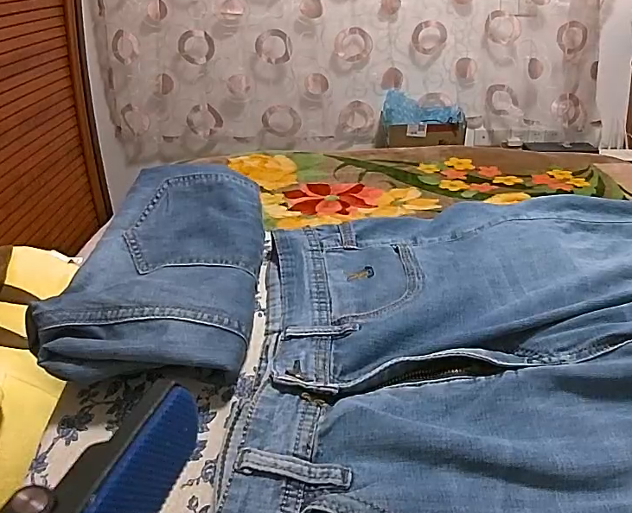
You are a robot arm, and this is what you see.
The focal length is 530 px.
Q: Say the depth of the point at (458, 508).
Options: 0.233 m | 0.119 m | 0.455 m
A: 0.233 m
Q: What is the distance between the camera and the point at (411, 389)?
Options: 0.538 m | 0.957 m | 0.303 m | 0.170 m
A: 0.303 m
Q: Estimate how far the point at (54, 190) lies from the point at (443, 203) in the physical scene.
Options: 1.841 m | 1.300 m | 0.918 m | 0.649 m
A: 0.918 m
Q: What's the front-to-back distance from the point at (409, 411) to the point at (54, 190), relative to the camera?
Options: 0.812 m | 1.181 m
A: 0.812 m
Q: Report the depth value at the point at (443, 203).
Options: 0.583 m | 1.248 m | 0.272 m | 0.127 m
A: 1.248 m
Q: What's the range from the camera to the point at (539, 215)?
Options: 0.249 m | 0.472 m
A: 0.472 m
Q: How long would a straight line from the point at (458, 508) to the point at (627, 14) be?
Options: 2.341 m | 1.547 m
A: 2.341 m
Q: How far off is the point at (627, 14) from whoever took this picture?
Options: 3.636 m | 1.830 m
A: 1.830 m
